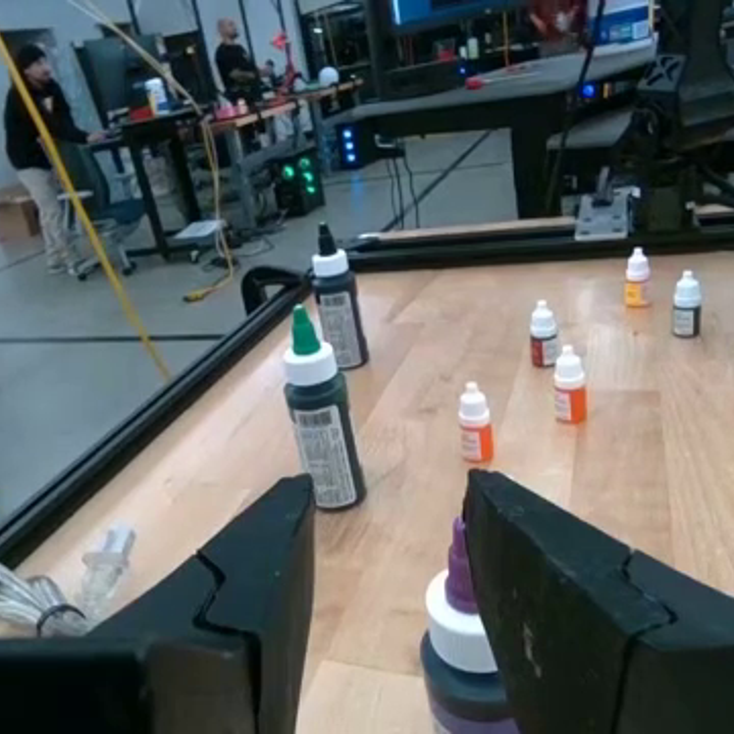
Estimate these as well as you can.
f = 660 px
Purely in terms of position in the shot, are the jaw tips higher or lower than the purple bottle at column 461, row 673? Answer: Higher.
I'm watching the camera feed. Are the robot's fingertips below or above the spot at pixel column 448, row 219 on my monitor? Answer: Below.
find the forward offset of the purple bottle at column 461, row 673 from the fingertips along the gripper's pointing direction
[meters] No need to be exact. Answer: Approximately 0.07m.
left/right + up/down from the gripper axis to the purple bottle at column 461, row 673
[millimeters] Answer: Right by 35mm, down by 111mm.
